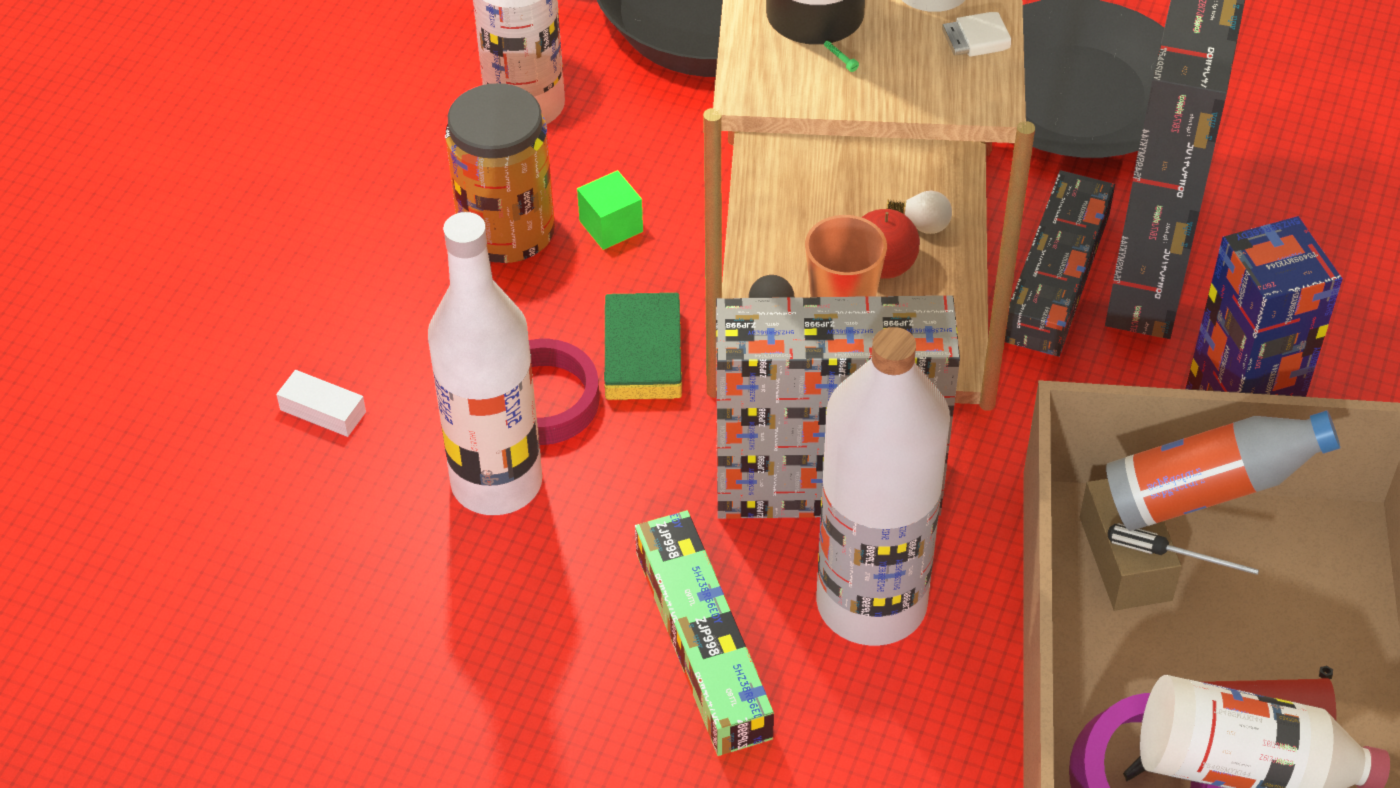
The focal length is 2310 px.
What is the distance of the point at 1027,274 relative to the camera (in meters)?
1.99

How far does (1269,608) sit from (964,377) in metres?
0.32

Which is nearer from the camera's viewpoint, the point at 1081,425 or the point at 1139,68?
the point at 1081,425

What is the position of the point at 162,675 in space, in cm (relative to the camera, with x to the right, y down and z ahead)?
(-41.6, 21.8, 178.9)

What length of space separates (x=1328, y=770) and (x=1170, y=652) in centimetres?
23.1

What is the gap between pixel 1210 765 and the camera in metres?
1.57

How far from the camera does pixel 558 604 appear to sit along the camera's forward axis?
5.994 feet

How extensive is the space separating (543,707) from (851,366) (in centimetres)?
35.1

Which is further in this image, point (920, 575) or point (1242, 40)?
point (1242, 40)

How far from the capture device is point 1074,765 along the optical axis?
1655mm

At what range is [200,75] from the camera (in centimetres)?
221.5

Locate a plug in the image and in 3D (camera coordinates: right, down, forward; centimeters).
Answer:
(977, 34), at (21.0, -27.2, 174.6)

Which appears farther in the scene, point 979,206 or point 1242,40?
point 1242,40

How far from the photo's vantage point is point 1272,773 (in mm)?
1575

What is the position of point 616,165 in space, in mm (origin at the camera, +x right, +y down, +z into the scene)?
(-77, -211, 2133)

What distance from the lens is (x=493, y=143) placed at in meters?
1.95

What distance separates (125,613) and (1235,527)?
88.9 cm

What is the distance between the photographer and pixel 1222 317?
1.84 m
